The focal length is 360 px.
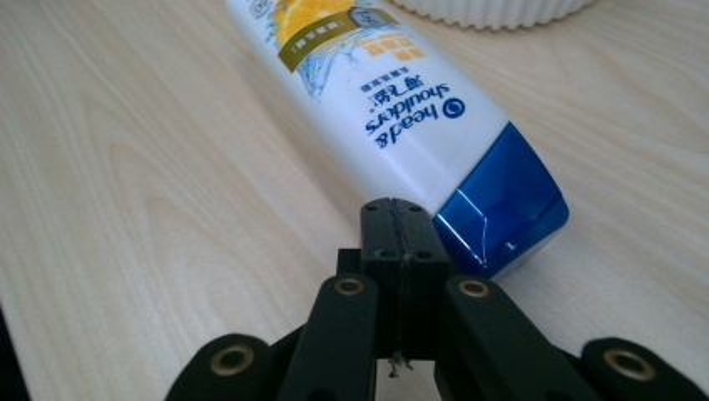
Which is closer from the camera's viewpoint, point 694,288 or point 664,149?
point 694,288

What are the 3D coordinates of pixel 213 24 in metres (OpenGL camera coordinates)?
(-0.081, 0.101, -0.207)

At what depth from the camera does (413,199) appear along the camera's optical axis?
0.309ft

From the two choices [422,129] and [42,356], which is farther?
[42,356]

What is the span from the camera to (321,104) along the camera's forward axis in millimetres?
127

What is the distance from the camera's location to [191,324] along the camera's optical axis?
0.131 metres

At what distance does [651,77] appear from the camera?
0.488ft

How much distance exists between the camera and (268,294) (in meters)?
0.132

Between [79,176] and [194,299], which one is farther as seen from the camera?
[79,176]

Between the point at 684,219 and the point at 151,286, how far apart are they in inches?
7.60

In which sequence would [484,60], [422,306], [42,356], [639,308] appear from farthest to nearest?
[484,60]
[42,356]
[639,308]
[422,306]

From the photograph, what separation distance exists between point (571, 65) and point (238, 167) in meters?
0.152

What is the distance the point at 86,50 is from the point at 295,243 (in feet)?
0.614

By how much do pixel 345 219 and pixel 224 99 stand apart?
0.092 m

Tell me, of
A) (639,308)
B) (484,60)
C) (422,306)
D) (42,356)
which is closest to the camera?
(422,306)

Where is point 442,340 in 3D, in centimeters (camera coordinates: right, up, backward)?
(1.8, -2.8, -7.3)

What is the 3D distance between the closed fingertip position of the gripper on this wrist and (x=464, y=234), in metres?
0.032

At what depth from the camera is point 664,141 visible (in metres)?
0.136

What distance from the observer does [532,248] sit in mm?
103

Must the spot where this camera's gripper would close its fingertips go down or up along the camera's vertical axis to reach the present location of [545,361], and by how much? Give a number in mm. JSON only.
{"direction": "down", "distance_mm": 16}

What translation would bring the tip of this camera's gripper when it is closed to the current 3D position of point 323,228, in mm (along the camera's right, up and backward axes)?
(-20, -4, -28)

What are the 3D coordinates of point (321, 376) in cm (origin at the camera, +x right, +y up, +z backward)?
(-0.4, -2.4, -4.9)

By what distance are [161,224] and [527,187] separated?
0.459 ft

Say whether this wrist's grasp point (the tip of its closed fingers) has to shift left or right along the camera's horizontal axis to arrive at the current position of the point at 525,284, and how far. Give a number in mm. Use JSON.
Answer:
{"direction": "right", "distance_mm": 49}

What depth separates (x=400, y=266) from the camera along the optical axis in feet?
0.242

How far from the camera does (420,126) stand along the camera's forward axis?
113mm
